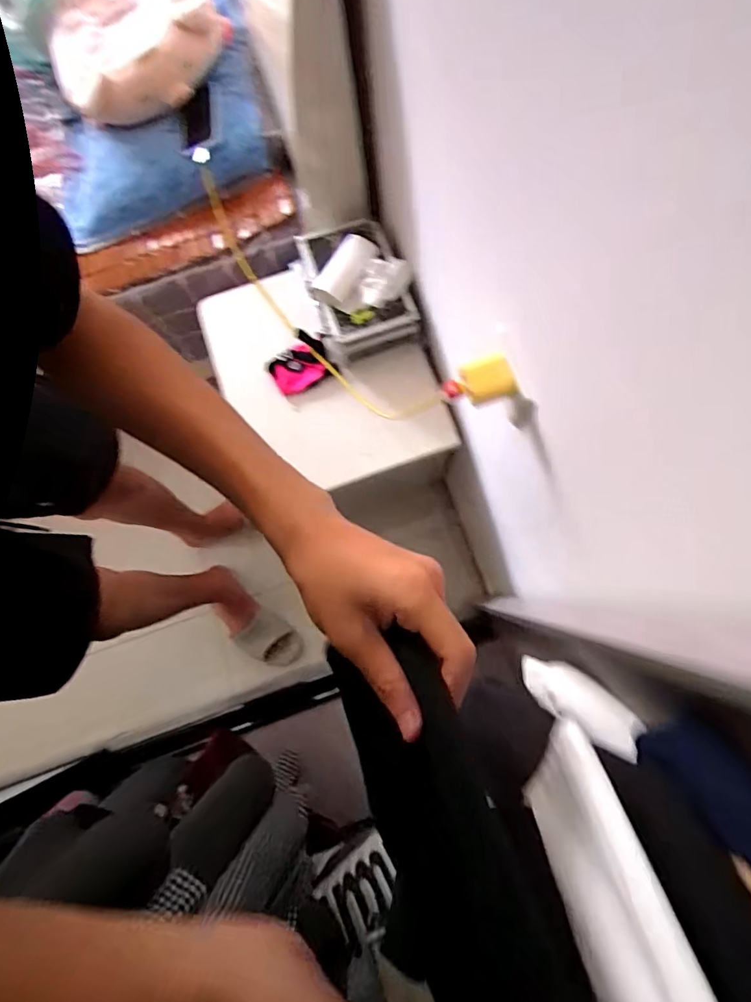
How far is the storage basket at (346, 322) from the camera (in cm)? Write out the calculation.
Endpoints: (340, 226), (377, 349)
Actual span ~ 22.5 cm
Apparent span = sqrt((377 - 340)**2 + (349 - 226)**2) = 128 px
Focal length ~ 510 px
Depth = focal length * actual span / apparent span = 510 * 22.5 / 128 = 89.6 cm
